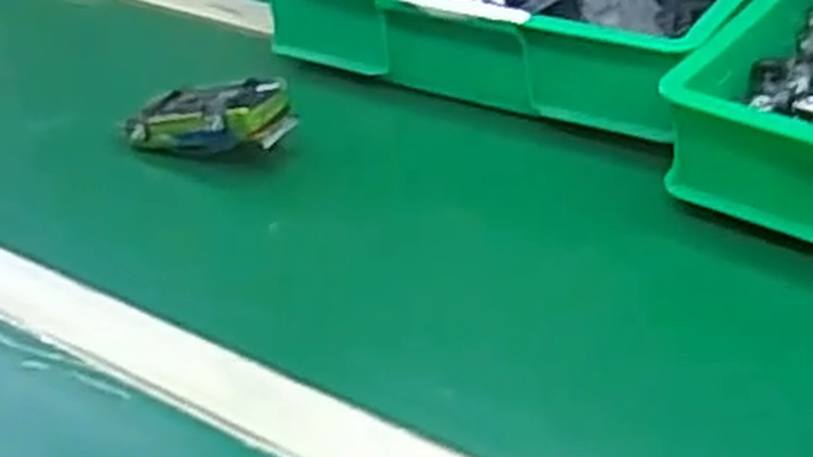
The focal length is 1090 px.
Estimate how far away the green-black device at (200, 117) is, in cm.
75.1
